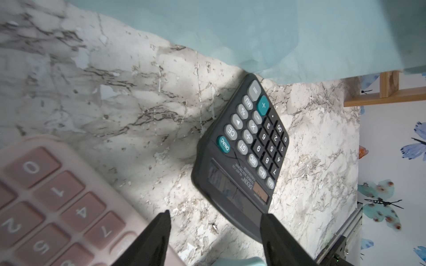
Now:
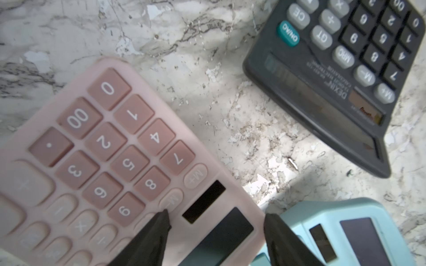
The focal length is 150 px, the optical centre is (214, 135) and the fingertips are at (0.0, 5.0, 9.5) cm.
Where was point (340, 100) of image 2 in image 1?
[248, 190]
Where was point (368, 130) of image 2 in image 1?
[260, 209]
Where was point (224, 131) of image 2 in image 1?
[163, 208]
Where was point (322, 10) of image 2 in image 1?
[244, 130]
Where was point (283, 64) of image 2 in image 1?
[219, 167]
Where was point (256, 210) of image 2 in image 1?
out of view
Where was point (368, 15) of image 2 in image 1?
[266, 134]
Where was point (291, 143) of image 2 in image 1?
[215, 212]
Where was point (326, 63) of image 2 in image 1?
[243, 165]
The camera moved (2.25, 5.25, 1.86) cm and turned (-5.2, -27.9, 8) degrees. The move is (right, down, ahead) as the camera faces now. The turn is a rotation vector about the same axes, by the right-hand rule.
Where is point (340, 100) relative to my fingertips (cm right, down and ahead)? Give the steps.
Match in image 1: (248, 190)
Lens distortion: small
Without the rotation = (248, 190) rotated by (5.2, 27.9, -8) degrees = (349, 176)
Disparity in y = 176 - 100 = 76 px
Pixels from centre = 176 - 135 = 41 px
Depth = (focal length × move down - pixels from centre × move ahead) / disparity = (150 × 5.25 - 41 × 1.86) / 76 = (787.5 - 76.26) / 76 = 711.24 / 76 = 9.4 cm
Right of the camera = (x - centre x) × depth / focal length = (340 - 214) × 9.4 / 150 = 7.9 cm
Down from the camera = (y - centre y) × depth / focal length = (100 - 135) × 9.4 / 150 = -2.2 cm
Offset = (right, down, depth) - fingertips = (7.9, -2.2, 9.4) - (0.0, 5.0, 9.5) = (7.9, -7.2, -0.1) cm
Would closing now pinch that exact spot? no
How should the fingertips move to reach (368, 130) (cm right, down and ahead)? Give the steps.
Match in image 1: (260, 209)
Lens distortion: small, but non-square pixels can throw off triangulation
Depth ≈ 10.0 cm
Right of the camera = (x - centre x) × depth / focal length = (368 - 214) × 10.0 / 150 = 10.3 cm
Down from the camera = (y - centre y) × depth / focal length = (130 - 135) × 10.0 / 150 = -0.3 cm
Offset = (right, down, depth) - fingertips = (10.3, -0.3, 10.0) - (0.0, 5.0, 9.5) = (10.3, -5.3, 0.5) cm
Would closing now pinch that exact spot? no
